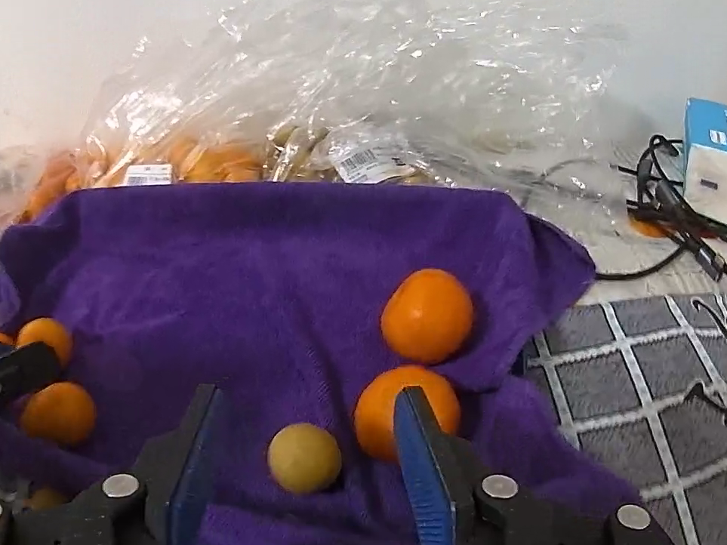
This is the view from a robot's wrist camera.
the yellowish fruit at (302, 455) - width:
27 millimeters
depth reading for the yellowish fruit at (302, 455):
159 millimeters
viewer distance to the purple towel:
267 millimeters
